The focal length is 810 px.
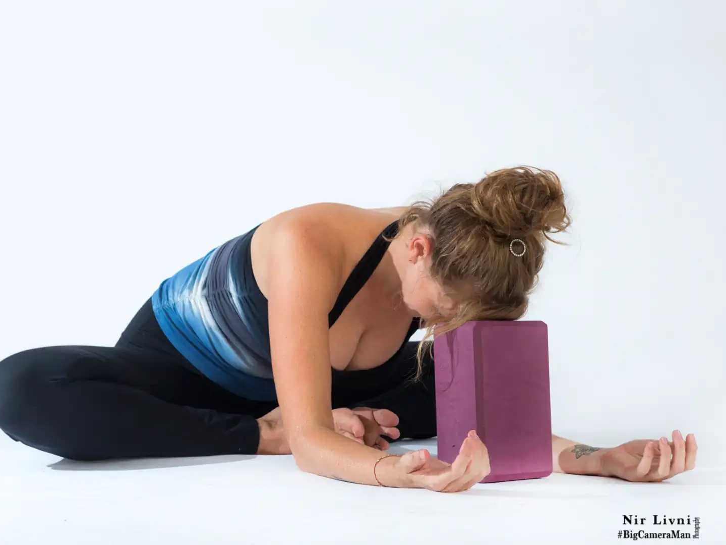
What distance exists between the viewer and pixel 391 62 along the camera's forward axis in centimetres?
374

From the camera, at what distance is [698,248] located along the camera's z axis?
3.57 m

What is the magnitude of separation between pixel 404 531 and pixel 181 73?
290cm

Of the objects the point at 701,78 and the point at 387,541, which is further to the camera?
the point at 701,78

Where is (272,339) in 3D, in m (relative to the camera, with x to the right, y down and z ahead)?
(-0.17, 0.13, 1.56)

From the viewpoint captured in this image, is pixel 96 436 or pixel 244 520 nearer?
pixel 244 520

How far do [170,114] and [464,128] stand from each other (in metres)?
1.32

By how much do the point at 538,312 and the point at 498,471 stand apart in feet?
6.59

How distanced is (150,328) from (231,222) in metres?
1.43

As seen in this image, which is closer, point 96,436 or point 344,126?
point 96,436

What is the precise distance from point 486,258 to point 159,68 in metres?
2.54

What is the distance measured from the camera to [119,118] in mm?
3561

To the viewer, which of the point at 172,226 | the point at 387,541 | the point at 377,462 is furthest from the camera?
the point at 172,226

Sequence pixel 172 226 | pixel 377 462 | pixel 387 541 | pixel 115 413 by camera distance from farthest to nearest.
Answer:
pixel 172 226 → pixel 115 413 → pixel 377 462 → pixel 387 541

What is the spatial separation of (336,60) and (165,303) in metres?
1.96

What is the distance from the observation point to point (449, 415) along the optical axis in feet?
5.26

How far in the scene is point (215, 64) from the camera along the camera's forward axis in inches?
144

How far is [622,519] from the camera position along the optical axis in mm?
1228

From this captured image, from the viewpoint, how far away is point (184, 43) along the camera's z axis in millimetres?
3651

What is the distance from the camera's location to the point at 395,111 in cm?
368

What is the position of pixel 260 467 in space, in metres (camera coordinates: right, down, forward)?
(-0.22, 0.42, 1.77)

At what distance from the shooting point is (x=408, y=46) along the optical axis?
12.4 ft

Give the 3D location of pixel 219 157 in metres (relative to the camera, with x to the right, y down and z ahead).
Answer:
(-0.63, -0.51, 3.56)
